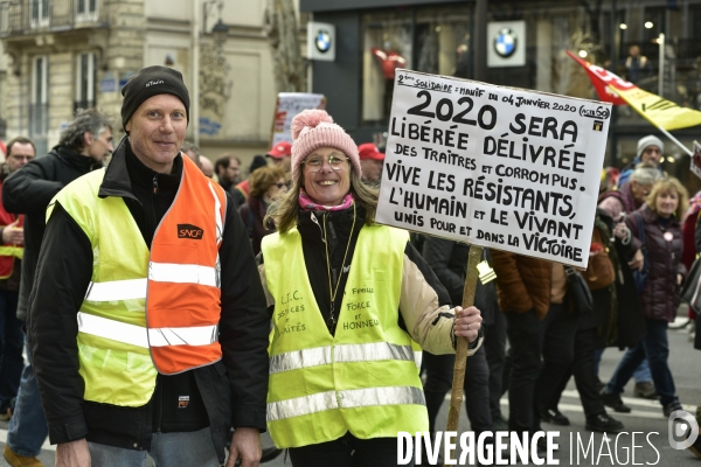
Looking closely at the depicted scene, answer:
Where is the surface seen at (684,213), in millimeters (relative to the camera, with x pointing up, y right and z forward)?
(164, 2672, 9508)

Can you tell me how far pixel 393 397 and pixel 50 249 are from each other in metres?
1.33

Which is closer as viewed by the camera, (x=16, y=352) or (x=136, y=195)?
(x=136, y=195)

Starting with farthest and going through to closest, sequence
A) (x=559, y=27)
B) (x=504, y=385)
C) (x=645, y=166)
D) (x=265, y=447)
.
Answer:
1. (x=559, y=27)
2. (x=645, y=166)
3. (x=504, y=385)
4. (x=265, y=447)

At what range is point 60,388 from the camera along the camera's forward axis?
3689 mm

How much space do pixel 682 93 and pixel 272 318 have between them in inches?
668

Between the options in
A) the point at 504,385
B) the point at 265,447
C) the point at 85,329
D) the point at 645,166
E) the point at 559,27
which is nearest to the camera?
the point at 85,329

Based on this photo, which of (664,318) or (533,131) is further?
(664,318)

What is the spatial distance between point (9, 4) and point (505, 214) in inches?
1514

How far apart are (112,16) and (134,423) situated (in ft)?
106

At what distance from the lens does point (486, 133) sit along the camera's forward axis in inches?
173

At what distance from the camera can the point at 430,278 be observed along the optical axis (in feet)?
14.5

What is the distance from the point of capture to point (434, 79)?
4.43 m

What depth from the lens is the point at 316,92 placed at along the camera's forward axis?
25.5 meters

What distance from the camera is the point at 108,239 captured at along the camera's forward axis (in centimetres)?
382

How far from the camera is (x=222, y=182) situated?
469 inches

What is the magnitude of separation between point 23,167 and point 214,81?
2903cm

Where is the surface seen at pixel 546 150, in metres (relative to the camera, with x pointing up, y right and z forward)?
(0.31, 0.72, 4.39)

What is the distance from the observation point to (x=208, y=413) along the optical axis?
153 inches

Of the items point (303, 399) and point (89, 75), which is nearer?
point (303, 399)

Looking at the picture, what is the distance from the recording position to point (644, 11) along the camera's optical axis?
819 inches

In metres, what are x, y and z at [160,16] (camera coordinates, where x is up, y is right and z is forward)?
(6.48, -5.67, 35.47)

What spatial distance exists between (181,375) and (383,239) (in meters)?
0.97
